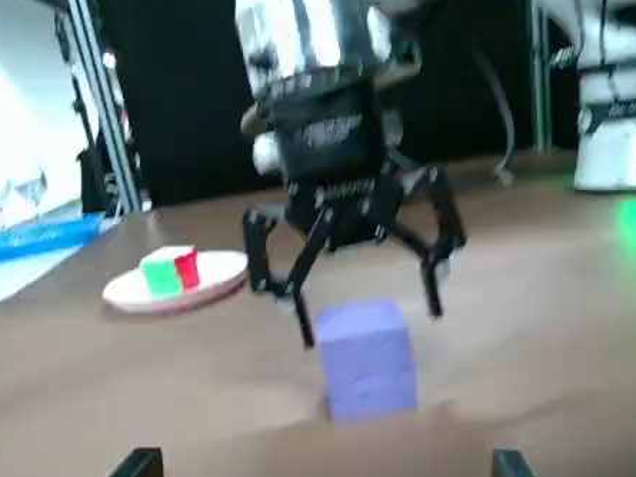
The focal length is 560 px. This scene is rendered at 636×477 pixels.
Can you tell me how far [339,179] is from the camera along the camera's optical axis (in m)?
0.361

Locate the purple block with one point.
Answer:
(369,357)

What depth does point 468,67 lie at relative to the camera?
1514mm

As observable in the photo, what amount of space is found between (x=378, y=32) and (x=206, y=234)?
2.501 ft

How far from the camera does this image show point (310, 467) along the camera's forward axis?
0.324 m

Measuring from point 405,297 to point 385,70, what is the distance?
0.902 ft

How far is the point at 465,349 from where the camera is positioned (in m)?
0.439

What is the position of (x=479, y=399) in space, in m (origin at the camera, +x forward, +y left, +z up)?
(0.364, -0.110, -0.110)

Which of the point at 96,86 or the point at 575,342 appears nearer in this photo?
the point at 575,342

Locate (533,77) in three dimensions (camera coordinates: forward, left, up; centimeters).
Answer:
(151.3, -59.5, 44.1)

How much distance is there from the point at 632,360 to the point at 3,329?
2.273ft

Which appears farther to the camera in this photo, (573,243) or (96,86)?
(96,86)

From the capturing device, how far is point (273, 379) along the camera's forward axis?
1.464 ft

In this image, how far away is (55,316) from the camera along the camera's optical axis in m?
0.719

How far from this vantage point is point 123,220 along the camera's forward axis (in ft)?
4.682

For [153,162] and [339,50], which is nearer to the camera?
[339,50]

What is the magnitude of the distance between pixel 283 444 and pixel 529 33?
1.457 meters

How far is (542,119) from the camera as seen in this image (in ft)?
5.026
